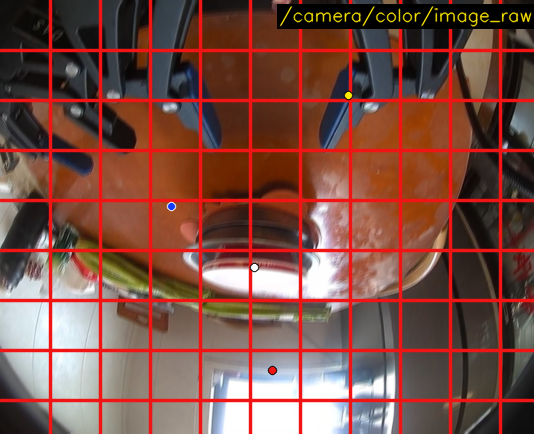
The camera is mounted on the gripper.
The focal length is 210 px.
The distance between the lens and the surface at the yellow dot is 7.0 cm.
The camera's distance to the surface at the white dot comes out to 16.1 cm.
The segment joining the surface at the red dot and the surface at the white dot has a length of 133.1 cm.
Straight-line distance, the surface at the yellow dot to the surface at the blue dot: 25.3 cm.
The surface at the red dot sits 98.8 cm from the camera.
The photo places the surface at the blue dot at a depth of 25.5 cm.
